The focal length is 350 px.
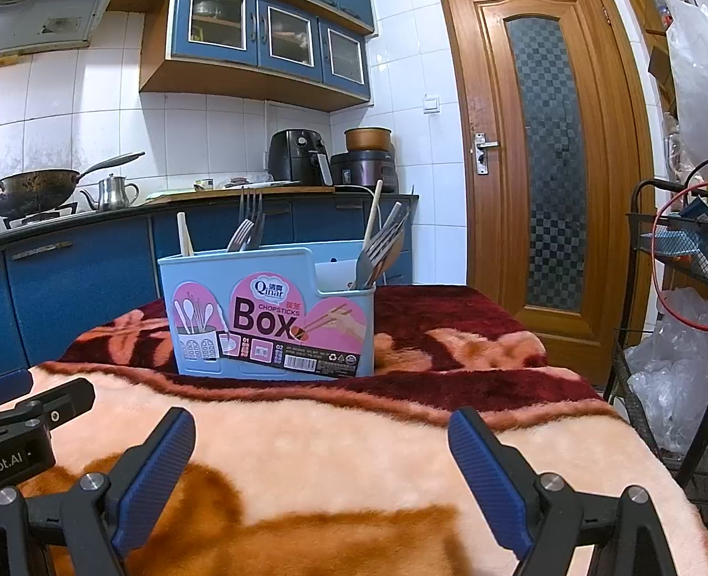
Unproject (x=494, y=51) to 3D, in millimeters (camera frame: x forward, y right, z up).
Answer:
(1151, 629, 1023)

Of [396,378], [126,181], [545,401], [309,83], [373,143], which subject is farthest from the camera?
[373,143]

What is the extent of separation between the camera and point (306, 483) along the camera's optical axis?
0.16 m

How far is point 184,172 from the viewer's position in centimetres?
124.7

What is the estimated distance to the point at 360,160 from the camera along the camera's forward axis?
4.951 feet

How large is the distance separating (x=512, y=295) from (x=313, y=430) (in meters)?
1.37

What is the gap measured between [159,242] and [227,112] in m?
0.92

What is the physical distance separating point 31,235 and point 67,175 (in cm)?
26.9

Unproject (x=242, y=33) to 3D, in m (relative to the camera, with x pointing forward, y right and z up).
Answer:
(1.021, -0.394, 0.996)

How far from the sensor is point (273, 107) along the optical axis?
60.64 inches

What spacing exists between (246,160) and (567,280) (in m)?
1.50

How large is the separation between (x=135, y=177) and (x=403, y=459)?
4.451 feet

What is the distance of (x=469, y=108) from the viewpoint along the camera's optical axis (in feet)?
4.24

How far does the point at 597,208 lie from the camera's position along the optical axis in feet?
3.65

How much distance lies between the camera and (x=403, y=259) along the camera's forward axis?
1.65 meters

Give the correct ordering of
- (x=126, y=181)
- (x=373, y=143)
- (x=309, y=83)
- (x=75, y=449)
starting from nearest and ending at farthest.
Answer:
1. (x=75, y=449)
2. (x=126, y=181)
3. (x=309, y=83)
4. (x=373, y=143)

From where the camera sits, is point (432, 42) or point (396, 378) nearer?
point (396, 378)

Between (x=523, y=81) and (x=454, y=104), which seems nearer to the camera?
(x=523, y=81)

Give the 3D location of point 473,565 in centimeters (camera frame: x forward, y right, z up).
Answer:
(10.4, 5.4, -11.3)

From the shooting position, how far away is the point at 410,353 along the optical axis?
1.103 ft

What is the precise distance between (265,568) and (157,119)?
1491mm

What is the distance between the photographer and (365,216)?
4.544 feet

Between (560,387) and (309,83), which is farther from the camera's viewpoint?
(309,83)
